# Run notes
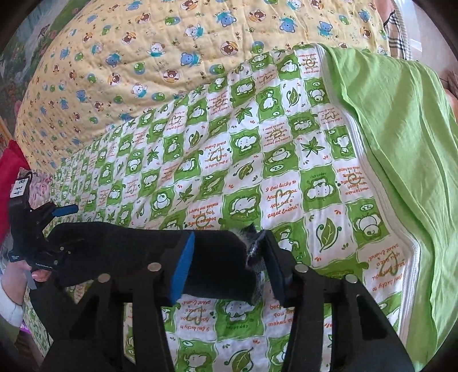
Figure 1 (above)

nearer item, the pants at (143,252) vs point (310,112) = the pants at (143,252)
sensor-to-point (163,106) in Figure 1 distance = 30 cm
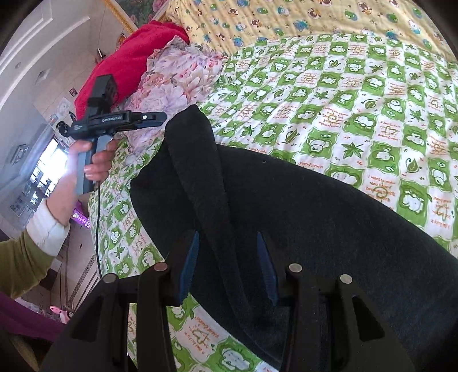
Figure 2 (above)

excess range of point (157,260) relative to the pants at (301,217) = 6 cm
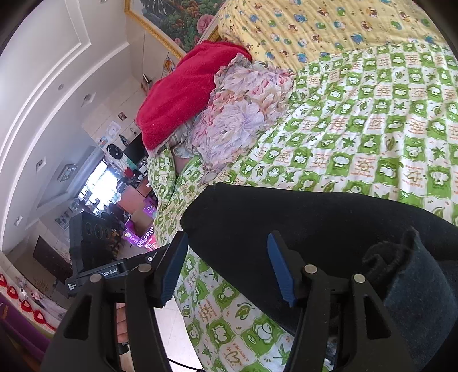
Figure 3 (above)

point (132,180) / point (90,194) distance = 277 cm
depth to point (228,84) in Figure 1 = 24 cm
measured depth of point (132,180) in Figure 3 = 234 cm
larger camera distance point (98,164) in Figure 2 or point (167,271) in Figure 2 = point (98,164) in Figure 2
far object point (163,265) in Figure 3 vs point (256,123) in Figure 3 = point (256,123) in Figure 3
